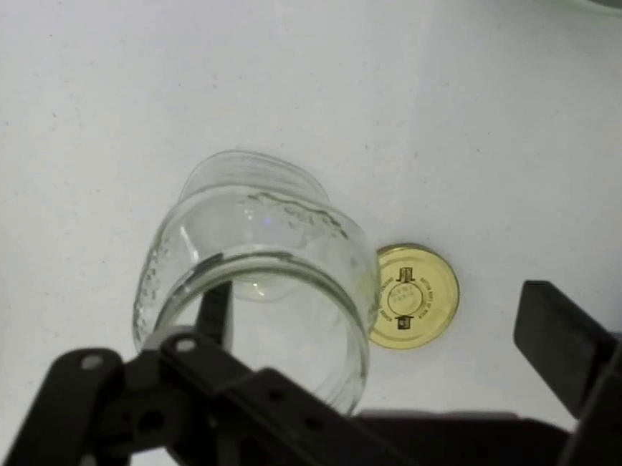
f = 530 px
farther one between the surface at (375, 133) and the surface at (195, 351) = The surface at (375, 133)
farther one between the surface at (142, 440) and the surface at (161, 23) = The surface at (161, 23)
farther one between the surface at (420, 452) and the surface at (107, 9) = The surface at (107, 9)
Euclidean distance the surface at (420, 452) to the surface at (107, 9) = 26.7 cm
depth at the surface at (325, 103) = 29.3 cm
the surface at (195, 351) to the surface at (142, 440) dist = 2.2 cm
